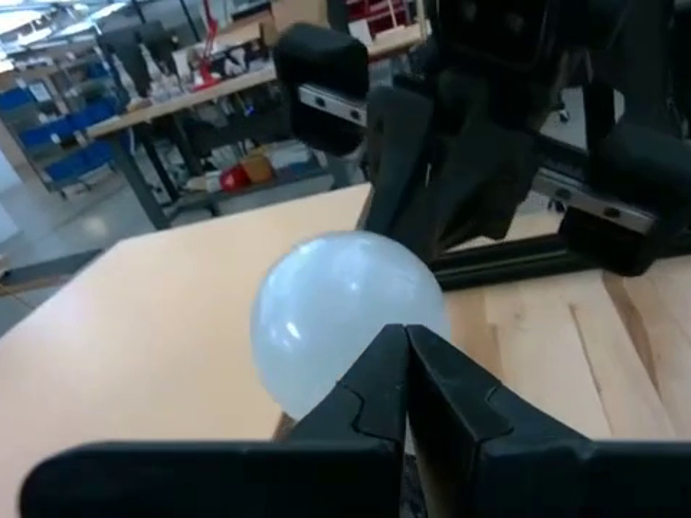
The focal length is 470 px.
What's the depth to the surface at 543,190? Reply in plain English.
Estimated at 19 centimetres.
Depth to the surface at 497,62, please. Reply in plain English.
Roughly 19 centimetres from the viewpoint.
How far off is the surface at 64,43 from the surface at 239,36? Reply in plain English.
I get 392 centimetres.
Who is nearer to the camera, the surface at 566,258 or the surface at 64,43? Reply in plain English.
The nearer one is the surface at 566,258.
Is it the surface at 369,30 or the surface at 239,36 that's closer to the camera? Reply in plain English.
The surface at 239,36 is nearer.
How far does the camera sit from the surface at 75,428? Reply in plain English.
I'd say 61 centimetres.
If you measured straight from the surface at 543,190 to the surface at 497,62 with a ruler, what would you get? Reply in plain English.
Roughly 6 centimetres.
